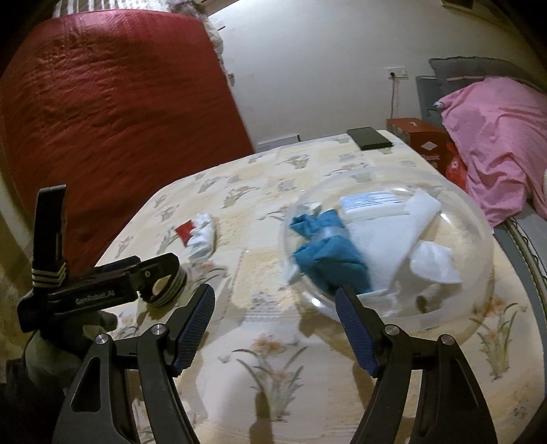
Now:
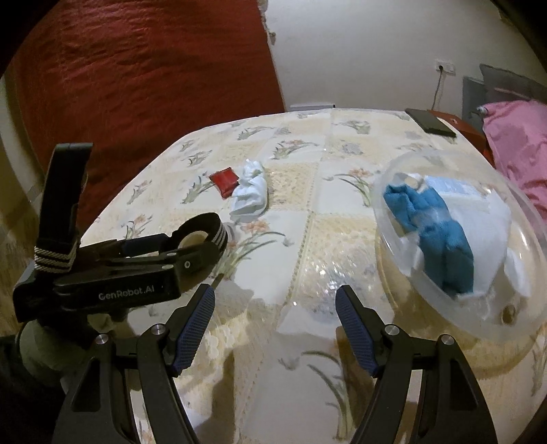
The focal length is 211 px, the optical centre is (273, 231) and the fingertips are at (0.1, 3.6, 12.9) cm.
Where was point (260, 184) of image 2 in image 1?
[207, 233]
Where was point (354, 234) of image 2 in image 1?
[274, 261]
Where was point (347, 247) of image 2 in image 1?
[268, 272]
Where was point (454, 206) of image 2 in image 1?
[355, 220]
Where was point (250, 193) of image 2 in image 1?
[199, 241]
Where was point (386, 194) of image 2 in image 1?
[292, 225]
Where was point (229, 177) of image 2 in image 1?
[189, 228]
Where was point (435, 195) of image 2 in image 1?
[328, 217]
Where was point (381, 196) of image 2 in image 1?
[286, 228]
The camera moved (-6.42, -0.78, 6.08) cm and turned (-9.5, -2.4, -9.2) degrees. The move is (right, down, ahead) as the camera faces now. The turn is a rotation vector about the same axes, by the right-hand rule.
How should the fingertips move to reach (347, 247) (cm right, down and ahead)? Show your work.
In image 1: (268, 272)
Lens distortion: small
With the camera's turn undone = (268, 272) rotated by (9.5, 2.4, 9.2) degrees = (273, 236)
Shift in x = 273 - 347 = -74 px
Pixels from centre = 273 - 273 = 0 px
Depth = (focal length * move right - pixels from centre * move ahead) / shift = (211 * (-6.42) - 0 * 6.08) / (-74) = (-1354.62 - 0) / (-74) = -1354.62 / (-74) = 18.3 cm
Right of the camera ~ 6.7 cm
Down from the camera ~ 1.4 cm
Offset = (right, down, depth) - fingertips = (6.7, 1.4, 18.3) - (0.1, 3.6, 12.9) = (6.6, -2.2, 5.4) cm
Would closing now pinch that exact spot? no
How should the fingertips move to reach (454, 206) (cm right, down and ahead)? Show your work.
In image 1: (355, 220)
Lens distortion: too large to triangulate
Estimated depth ~ 14.7 cm
Right of the camera ~ 17.5 cm
Down from the camera ~ -2.4 cm
Offset = (right, down, depth) - fingertips = (17.5, -2.4, 14.7) - (0.1, 3.6, 12.9) = (17.4, -6.0, 1.8) cm
Would closing now pinch that exact spot? no
